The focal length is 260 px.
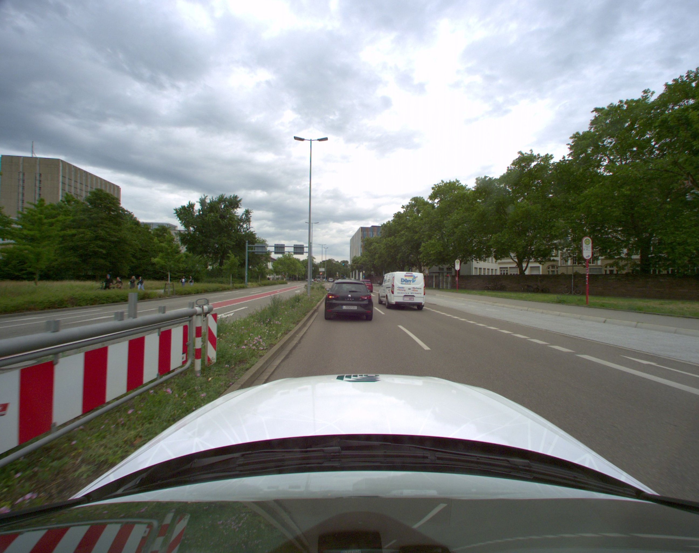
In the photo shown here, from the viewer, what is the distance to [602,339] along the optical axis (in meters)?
6.91

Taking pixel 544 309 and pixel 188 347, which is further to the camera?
pixel 544 309

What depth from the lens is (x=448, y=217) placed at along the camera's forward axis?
3966 centimetres

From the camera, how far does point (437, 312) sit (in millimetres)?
13172

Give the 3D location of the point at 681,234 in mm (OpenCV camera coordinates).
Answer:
(26106, -3201, 20907)

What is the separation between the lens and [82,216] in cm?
2778

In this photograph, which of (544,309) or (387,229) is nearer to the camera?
(544,309)

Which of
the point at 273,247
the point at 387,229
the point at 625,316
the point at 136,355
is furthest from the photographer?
the point at 387,229

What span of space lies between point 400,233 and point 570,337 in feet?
143

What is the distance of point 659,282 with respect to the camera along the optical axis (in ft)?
79.5

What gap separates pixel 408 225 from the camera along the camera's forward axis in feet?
153

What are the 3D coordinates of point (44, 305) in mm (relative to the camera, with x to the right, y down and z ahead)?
(-15833, 1557, 13365)

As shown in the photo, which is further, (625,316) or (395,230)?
(395,230)

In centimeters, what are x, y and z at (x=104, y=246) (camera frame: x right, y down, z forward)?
(-2735, -304, 2864)

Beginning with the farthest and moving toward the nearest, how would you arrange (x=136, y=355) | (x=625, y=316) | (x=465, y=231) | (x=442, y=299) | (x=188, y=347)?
(x=465, y=231)
(x=442, y=299)
(x=625, y=316)
(x=188, y=347)
(x=136, y=355)

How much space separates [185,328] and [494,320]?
10.7m

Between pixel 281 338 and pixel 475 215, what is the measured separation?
33.6 metres

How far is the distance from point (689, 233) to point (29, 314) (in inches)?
1698

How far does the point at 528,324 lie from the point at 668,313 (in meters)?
5.78

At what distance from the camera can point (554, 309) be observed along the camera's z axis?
12750mm

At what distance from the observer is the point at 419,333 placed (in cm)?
702

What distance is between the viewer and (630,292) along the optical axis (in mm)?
25755

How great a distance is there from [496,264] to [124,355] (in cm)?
7345
